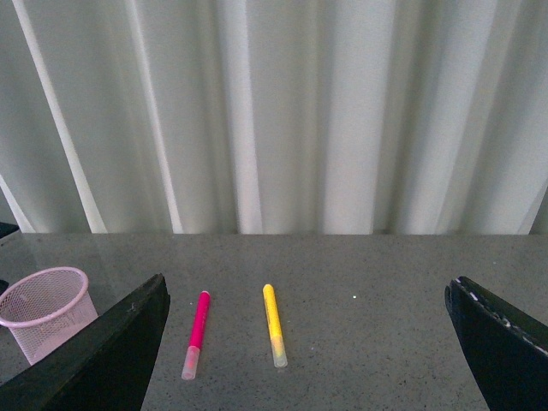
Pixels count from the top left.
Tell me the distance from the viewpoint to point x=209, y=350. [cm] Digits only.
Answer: 42.2
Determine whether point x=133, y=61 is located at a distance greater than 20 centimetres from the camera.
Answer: Yes.
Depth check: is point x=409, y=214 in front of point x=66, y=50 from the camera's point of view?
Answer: No.
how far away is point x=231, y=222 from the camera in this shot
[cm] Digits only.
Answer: 69.2
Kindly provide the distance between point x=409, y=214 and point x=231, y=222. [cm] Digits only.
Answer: 34.3
